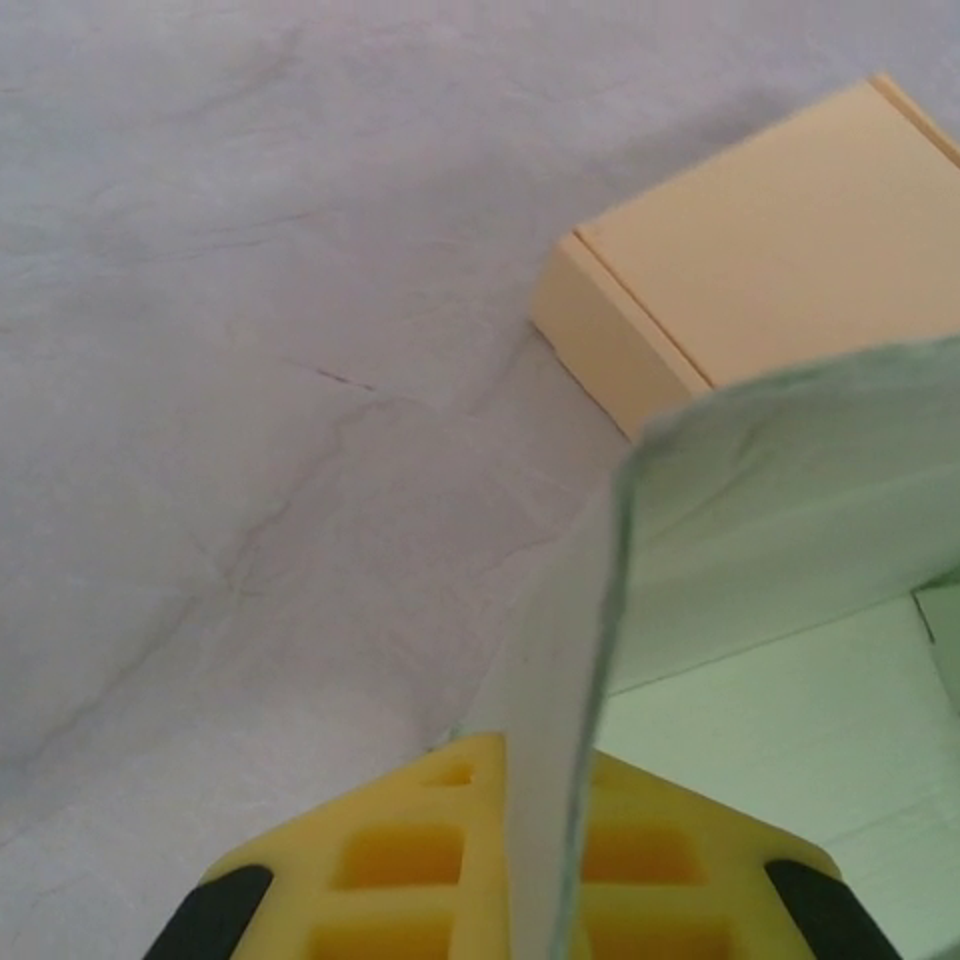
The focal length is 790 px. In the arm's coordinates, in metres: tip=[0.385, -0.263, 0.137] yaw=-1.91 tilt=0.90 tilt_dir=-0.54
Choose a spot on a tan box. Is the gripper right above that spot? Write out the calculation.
Tan box: pixel (847, 231)
Going straight down, the gripper lands at: (402, 810)
Gap right in the image ~ 0.124 m
Gap up in the image ~ 0.163 m
Image right, in the arm's axes = (cos(yaw), sin(yaw)) = (cos(-1.91), sin(-1.91)) = (-0.333, -0.943)
Image up, in the arm's axes = (-sin(yaw), cos(yaw)) = (0.943, -0.333)
Move = gap right * image right + gap up * image up = 0.124 * (-0.333, -0.943) + 0.163 * (0.943, -0.333) = (0.112, -0.171) m
Target = tip + move = (0.385, -0.263) + (0.112, -0.171) = (0.497, -0.434) m
Distance to move = sqrt(0.112**2 + (-0.171)**2) = 0.204 m
Lined up (within 0.02 m)? 0.204 >= 0.02, so no
